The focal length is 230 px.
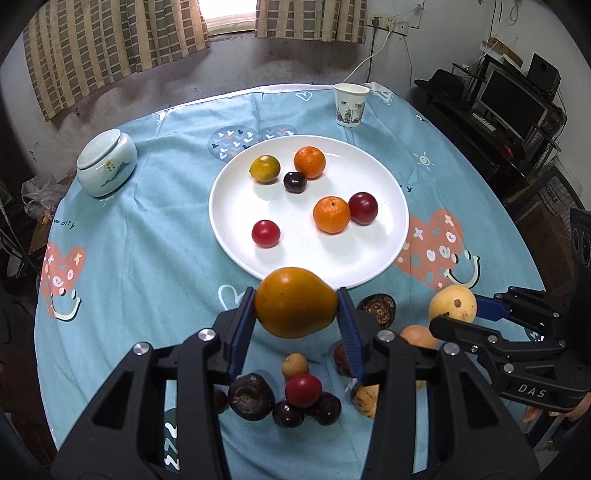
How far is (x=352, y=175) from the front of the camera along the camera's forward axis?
0.332m

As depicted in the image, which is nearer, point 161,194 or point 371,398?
point 371,398

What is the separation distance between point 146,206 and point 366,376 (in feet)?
1.163

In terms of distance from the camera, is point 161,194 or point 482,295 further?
point 161,194

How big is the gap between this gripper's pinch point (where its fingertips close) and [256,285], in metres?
0.122

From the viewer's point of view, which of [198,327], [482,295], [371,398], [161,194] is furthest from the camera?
[161,194]

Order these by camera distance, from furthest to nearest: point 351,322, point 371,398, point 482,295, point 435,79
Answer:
point 435,79, point 482,295, point 371,398, point 351,322

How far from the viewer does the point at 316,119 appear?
0.427 meters

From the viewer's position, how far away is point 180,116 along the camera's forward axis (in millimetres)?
434

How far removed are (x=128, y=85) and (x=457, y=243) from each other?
1.243 meters

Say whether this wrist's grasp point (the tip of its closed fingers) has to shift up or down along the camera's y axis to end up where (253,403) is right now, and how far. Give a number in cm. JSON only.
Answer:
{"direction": "down", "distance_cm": 11.8}

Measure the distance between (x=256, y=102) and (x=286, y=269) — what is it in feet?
1.556

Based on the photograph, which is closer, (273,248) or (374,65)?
(273,248)

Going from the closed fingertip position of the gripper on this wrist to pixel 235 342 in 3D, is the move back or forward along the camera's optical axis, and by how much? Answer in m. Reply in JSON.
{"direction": "back", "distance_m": 0.054}

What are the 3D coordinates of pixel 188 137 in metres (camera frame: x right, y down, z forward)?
(-0.209, -0.190, 0.380)

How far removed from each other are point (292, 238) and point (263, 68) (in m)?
0.932

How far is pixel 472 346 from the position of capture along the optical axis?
0.093 m

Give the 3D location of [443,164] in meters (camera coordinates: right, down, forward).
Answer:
(0.287, -0.135, 0.358)

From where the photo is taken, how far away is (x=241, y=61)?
2.467 feet

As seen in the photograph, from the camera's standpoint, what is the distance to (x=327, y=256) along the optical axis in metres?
0.260

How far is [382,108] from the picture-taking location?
0.479 m

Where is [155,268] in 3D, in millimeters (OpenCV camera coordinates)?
(-176, 43, 244)

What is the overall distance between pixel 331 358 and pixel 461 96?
1312 millimetres

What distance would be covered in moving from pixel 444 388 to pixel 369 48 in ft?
4.068

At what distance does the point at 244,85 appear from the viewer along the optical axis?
858 mm

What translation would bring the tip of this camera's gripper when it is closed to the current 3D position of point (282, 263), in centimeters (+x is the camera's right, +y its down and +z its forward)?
(-1.4, -0.2, 12.1)

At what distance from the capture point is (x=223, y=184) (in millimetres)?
287
